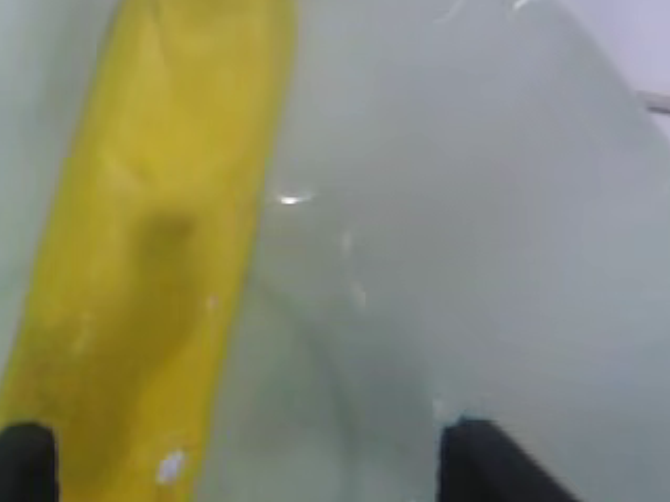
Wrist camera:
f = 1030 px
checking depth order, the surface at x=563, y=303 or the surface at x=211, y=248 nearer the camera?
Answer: surface at x=211, y=248
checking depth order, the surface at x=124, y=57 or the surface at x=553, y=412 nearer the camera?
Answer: surface at x=124, y=57
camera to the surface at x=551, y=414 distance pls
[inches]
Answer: 8.4
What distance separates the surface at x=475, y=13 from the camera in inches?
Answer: 8.1
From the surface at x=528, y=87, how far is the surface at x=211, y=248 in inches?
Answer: 3.0
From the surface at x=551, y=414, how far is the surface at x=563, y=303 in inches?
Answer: 0.9
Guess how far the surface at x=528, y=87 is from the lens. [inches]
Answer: 8.2
